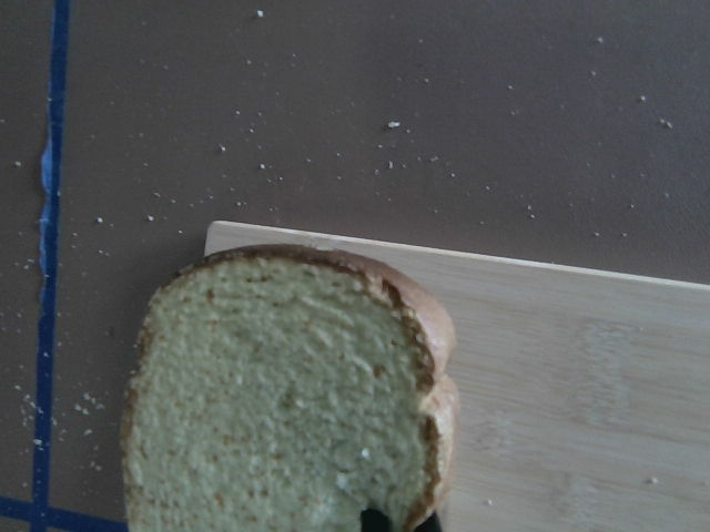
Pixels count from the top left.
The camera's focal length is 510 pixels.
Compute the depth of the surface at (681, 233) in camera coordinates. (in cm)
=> approx. 19.6 centimetres
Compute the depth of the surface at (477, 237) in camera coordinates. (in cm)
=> approx. 21.3 centimetres
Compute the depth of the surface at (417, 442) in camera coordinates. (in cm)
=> approx. 12.8 centimetres
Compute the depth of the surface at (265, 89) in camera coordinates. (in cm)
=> approx. 23.5 centimetres
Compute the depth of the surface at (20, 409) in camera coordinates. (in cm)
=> approx. 26.9 centimetres
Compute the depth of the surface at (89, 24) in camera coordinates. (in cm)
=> approx. 25.7 centimetres
